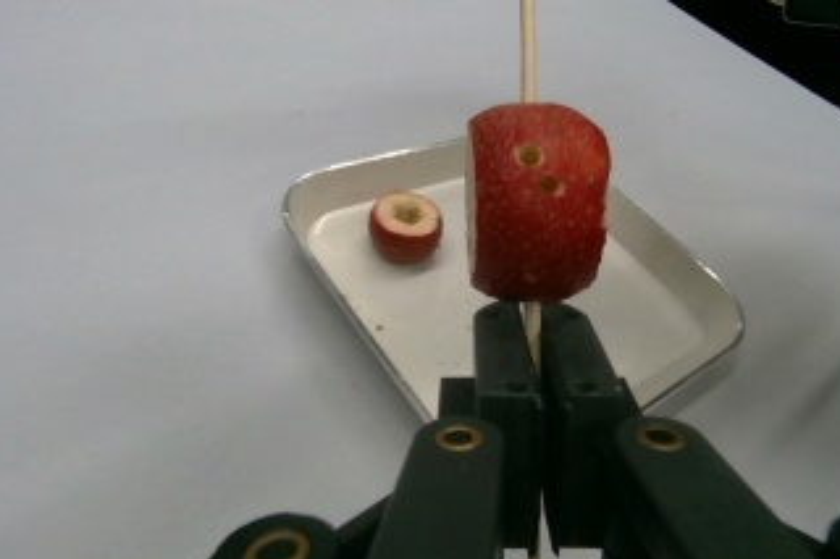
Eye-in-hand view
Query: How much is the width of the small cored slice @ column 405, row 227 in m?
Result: 0.03
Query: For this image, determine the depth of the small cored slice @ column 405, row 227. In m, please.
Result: 0.22
